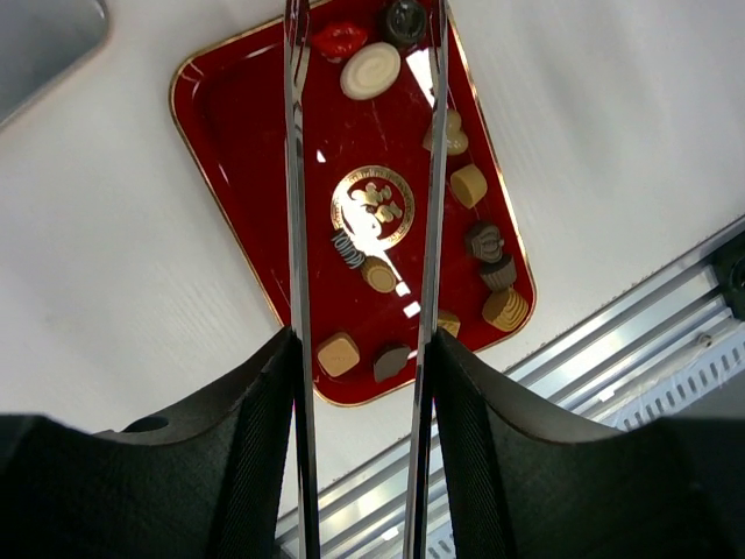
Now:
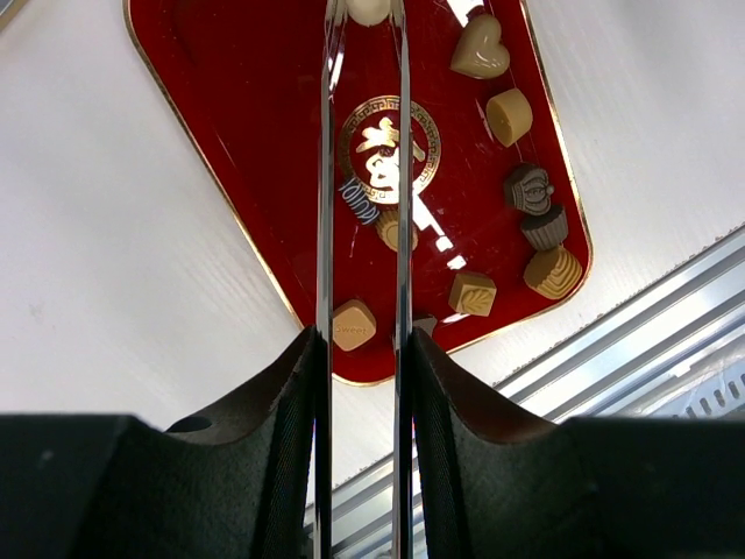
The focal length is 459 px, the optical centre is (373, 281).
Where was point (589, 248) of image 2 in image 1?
[533, 290]
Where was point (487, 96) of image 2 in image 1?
[451, 169]
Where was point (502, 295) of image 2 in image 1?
[464, 327]
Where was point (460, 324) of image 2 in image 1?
hidden
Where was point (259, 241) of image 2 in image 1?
[263, 281]
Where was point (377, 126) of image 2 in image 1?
[364, 189]
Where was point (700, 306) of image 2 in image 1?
[621, 340]
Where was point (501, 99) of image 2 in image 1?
[462, 172]
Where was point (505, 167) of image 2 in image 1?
[466, 224]
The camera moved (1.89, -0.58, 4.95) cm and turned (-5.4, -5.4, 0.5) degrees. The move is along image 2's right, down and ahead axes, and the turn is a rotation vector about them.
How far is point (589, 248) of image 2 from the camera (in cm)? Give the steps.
Same point in image 1: (533, 290)
Lens distortion: small
Without the rotation = (533, 290) rotated by (5.4, 5.4, -0.5) degrees = (584, 244)
Disparity in x = 584 − 589 = -5 px, too small to triangulate
Estimated depth ≈ 25.3 cm
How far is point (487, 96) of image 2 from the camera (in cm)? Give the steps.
Same point in image 1: (451, 169)
Lens distortion: small
Without the rotation = (451, 169) rotated by (5.4, 5.4, -0.5) degrees = (498, 118)
Disparity in y = 118 − 96 = 22 px
Pixels from centre = 118 − 281 = -163 px
Depth = (focal length × move down − pixels from centre × move ahead) / disparity = (459 × (-0.58) − (-163) × 4.95) / 22 = (-266.22 − (-806.85)) / 22 = 540.63 / 22 = 24.6 cm
